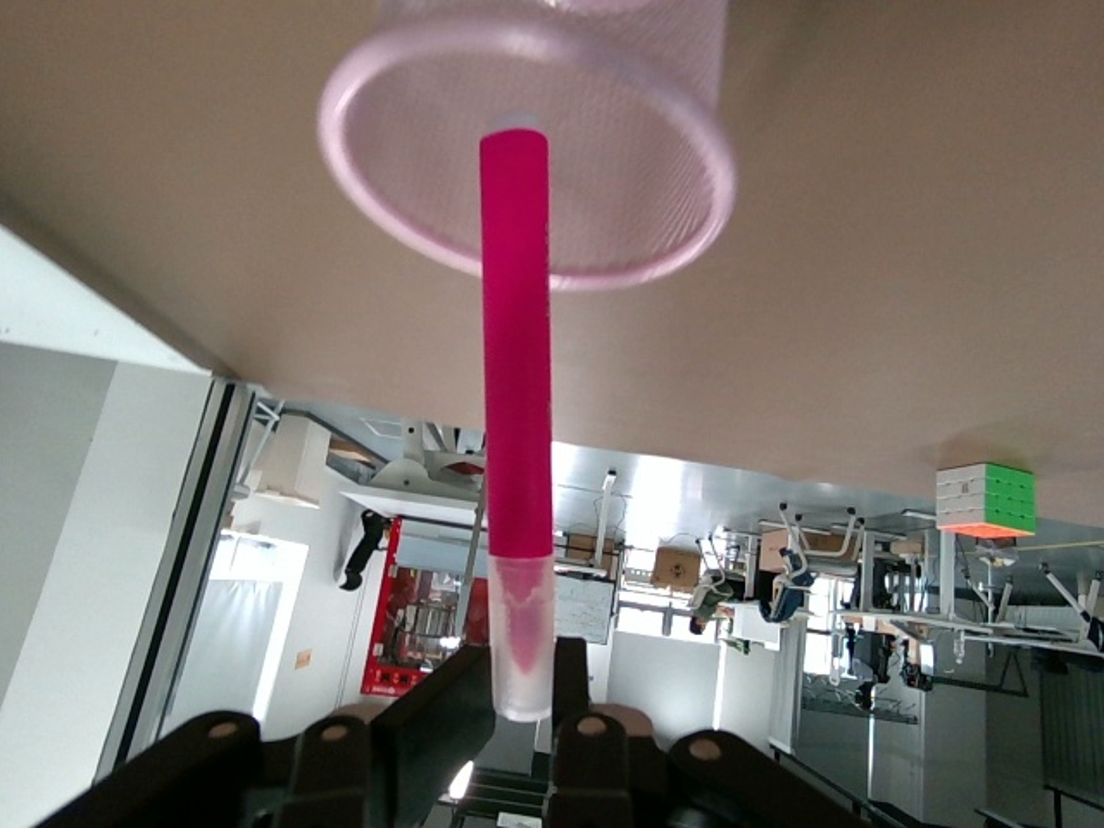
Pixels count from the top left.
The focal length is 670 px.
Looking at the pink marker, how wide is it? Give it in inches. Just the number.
0.5
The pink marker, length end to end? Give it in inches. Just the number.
4.8
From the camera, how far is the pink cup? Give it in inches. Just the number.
5.4
